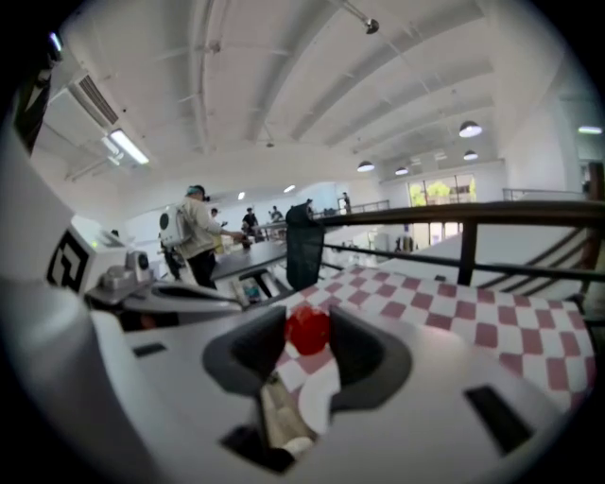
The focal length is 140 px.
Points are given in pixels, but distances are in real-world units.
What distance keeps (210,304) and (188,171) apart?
510.5 cm

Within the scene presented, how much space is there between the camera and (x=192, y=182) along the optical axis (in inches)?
135.69

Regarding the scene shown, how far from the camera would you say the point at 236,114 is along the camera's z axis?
2531mm

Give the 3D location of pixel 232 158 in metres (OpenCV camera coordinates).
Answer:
(-2.272, -2.506, 3.810)

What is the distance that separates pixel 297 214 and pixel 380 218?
0.531 m

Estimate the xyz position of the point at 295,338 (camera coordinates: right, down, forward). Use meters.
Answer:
(-0.007, 0.073, 0.091)

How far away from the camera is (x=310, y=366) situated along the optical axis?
0.879 feet

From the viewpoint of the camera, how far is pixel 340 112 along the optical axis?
3.232 m

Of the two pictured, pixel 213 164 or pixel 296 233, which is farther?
pixel 213 164

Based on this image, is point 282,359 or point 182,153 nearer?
point 282,359

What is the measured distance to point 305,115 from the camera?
333.0cm

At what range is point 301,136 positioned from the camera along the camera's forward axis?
4.139 m

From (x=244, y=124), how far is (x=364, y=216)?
4.101 metres

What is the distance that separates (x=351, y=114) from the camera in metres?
3.407

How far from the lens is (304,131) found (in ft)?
12.803

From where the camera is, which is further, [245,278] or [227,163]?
[227,163]

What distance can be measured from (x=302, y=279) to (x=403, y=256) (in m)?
0.645

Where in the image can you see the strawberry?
[307,330]
